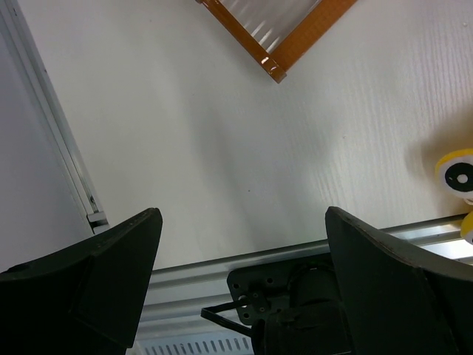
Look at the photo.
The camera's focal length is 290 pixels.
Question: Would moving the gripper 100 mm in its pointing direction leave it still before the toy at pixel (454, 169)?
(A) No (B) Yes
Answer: A

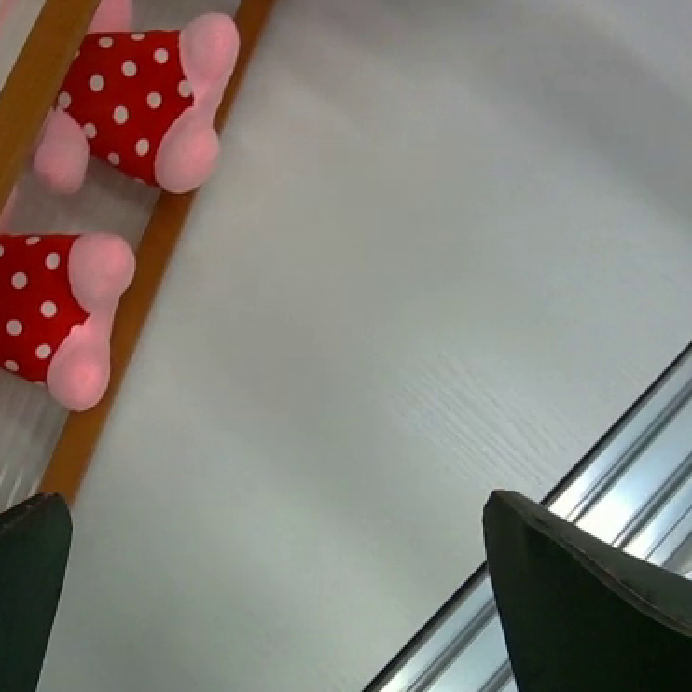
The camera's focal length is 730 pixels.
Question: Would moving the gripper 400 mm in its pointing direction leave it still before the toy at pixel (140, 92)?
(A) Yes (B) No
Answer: B

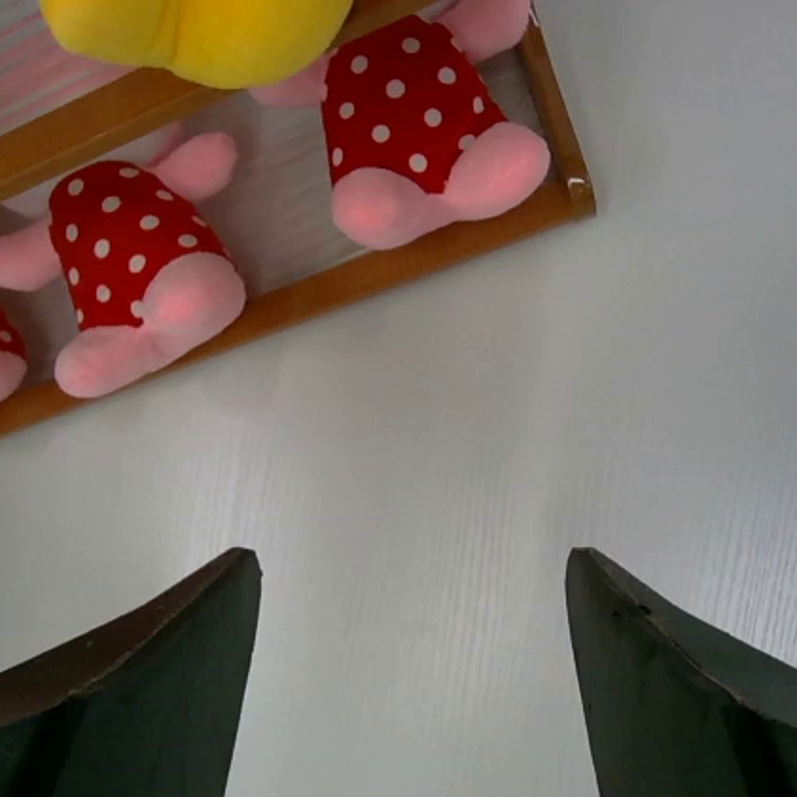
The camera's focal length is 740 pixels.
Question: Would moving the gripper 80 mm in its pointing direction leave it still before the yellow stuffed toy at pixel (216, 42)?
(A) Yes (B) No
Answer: A

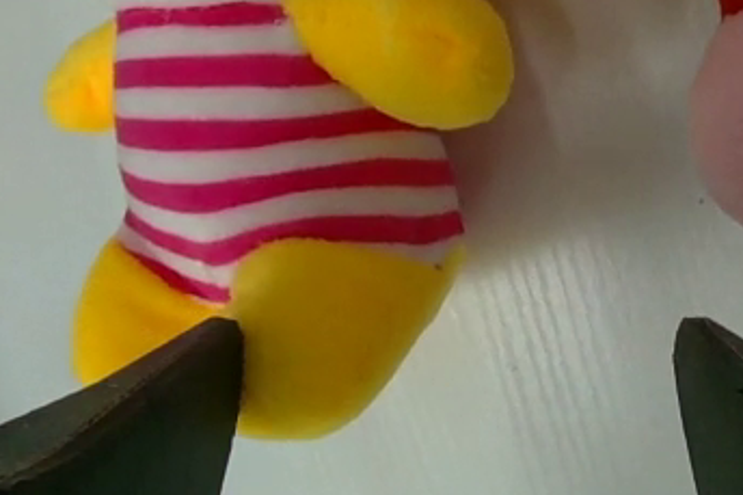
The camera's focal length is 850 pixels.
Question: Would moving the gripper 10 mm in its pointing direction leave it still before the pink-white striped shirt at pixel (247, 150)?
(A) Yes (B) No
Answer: A

